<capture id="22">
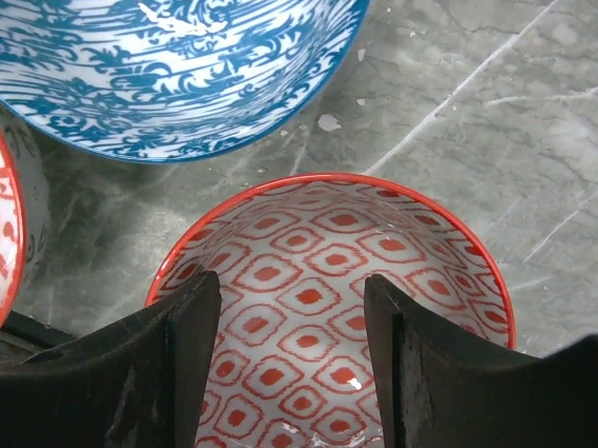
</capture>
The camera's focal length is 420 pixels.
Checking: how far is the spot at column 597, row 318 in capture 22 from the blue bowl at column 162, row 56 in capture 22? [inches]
8.6 inches

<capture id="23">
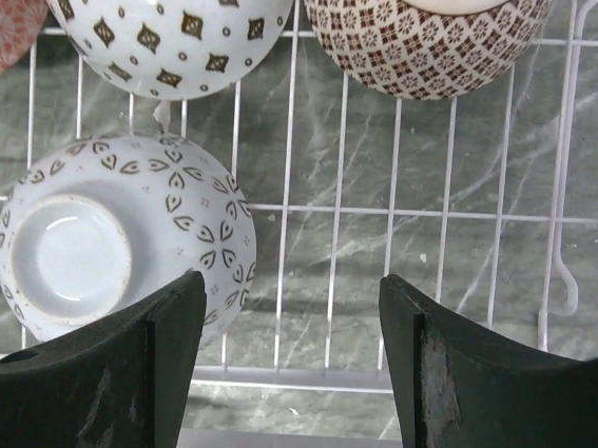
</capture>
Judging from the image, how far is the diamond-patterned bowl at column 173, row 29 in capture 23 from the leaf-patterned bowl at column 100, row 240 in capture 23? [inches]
3.4 inches

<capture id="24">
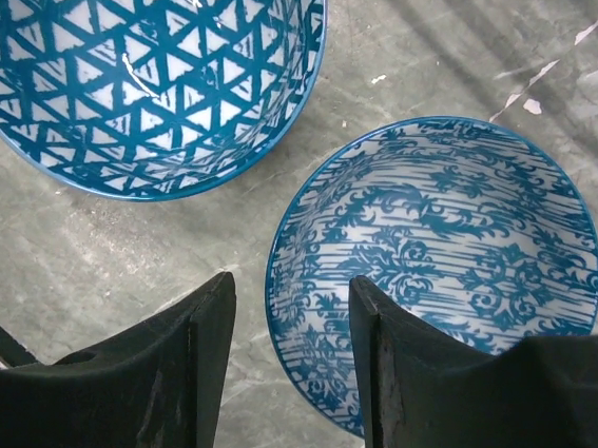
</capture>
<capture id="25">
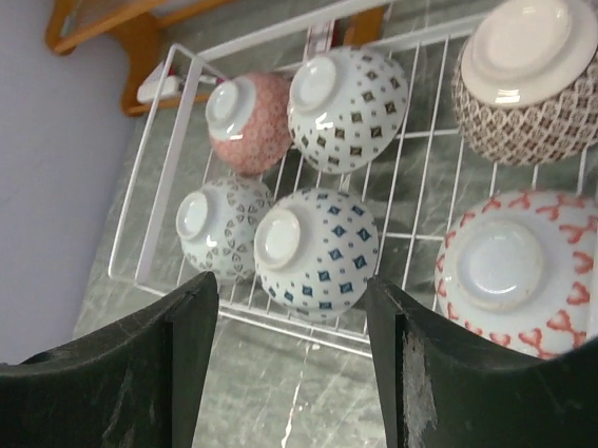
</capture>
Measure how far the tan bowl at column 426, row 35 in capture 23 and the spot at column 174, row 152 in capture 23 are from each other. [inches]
4.4 inches

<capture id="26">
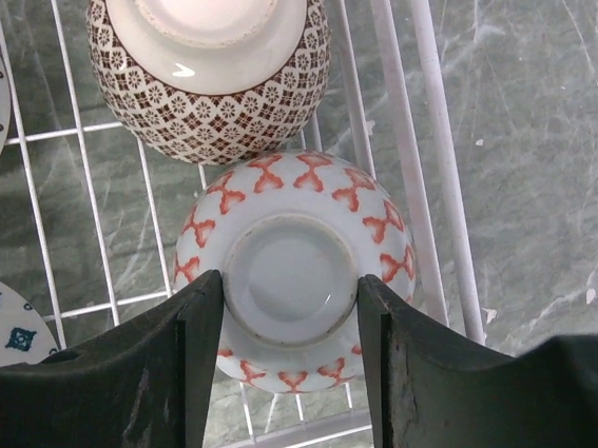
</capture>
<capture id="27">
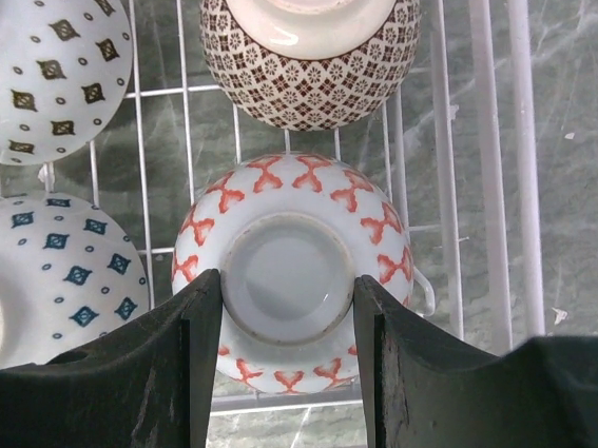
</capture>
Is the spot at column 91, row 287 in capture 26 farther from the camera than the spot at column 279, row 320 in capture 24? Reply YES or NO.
YES

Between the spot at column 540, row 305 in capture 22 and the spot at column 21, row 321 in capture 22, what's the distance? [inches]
9.3 inches

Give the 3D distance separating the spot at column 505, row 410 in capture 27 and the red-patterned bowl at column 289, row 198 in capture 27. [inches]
4.8 inches

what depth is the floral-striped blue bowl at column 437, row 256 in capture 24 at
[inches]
7.3 inches

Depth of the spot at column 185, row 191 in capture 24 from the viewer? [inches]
5.3 inches

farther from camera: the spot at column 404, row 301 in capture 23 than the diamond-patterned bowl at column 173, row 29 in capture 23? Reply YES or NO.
NO

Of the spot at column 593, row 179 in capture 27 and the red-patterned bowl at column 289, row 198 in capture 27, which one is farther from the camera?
The spot at column 593, row 179 in capture 27

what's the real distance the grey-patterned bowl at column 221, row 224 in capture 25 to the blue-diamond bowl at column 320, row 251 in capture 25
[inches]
4.8 inches

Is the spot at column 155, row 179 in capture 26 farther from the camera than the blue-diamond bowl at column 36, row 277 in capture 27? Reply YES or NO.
YES

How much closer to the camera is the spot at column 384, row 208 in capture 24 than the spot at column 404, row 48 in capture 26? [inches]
3.6 inches

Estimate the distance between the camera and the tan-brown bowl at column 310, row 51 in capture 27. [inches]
6.7 inches

